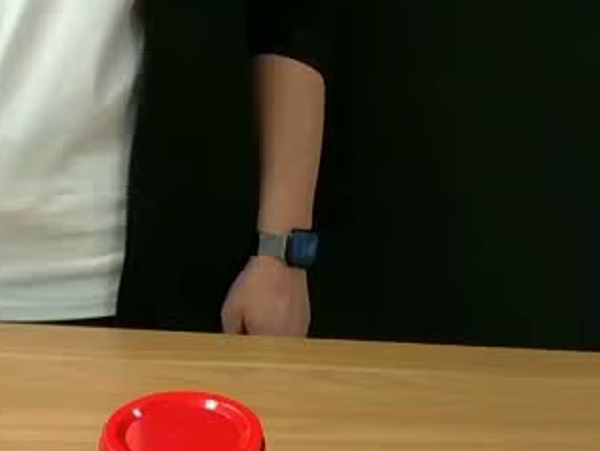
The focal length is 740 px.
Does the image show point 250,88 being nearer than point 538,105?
Yes

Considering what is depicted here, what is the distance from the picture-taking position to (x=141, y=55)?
0.64 meters

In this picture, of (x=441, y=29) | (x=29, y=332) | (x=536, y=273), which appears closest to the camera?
(x=29, y=332)

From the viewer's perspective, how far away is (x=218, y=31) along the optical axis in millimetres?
635

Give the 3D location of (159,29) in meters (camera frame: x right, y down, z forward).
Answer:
(-0.116, -0.161, 0.621)

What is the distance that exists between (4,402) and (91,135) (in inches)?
9.48

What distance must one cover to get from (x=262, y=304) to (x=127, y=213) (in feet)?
0.47

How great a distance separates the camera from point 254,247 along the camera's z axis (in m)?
0.69

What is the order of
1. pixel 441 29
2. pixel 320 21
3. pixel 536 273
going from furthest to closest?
pixel 536 273, pixel 441 29, pixel 320 21

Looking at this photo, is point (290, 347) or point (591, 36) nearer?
point (290, 347)

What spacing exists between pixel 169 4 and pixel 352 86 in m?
0.27

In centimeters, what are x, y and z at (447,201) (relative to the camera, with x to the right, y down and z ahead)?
(17.3, -2.7, 87.0)

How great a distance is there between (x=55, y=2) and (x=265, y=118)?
19.8 cm

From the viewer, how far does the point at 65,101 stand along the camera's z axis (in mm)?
618

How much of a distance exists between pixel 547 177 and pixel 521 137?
0.198 ft

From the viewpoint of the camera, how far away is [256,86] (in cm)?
67.5

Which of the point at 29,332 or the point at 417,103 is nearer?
the point at 29,332

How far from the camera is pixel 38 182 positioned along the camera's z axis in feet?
2.09

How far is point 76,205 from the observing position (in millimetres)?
646

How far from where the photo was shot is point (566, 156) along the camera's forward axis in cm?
87.6

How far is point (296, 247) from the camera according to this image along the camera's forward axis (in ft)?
2.18

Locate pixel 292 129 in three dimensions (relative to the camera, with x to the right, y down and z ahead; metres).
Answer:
(-0.007, -0.085, 0.669)

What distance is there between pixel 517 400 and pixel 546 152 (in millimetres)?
399
